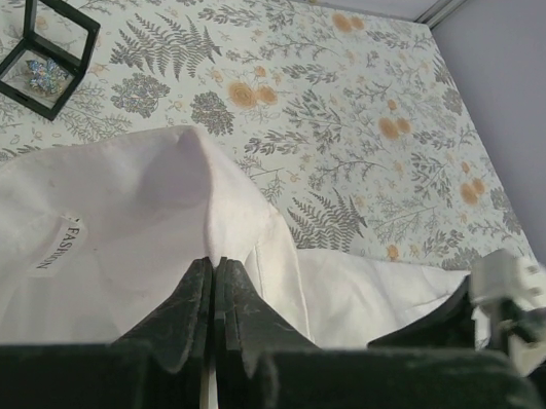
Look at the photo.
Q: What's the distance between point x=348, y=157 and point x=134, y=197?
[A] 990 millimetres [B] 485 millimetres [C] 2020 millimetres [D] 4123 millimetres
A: [B]
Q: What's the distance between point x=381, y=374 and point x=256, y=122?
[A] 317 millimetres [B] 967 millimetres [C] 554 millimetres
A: [C]
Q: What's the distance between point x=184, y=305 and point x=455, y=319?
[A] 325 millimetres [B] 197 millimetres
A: [A]
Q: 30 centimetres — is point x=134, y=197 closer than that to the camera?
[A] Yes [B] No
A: [A]
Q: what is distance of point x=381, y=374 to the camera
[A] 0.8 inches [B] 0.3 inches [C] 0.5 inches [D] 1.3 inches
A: [D]
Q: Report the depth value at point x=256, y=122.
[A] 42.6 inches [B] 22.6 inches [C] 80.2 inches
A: [B]
